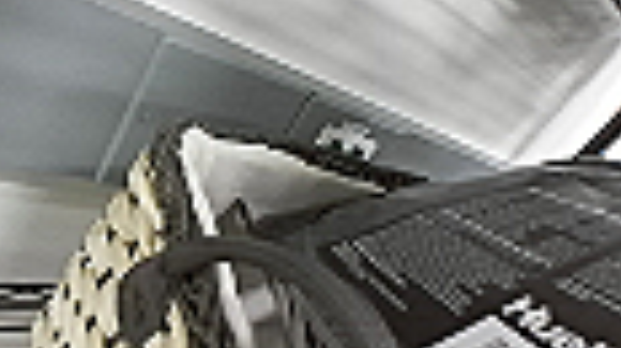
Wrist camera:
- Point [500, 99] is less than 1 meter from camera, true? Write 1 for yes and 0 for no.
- 1
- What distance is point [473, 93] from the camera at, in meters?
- 0.563 meters
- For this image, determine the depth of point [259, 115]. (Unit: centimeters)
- 37.4 centimeters
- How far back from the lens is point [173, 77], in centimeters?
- 32.1 centimeters
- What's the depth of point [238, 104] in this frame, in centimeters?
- 35.8 centimeters
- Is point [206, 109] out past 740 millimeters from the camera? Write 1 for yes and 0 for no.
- 0
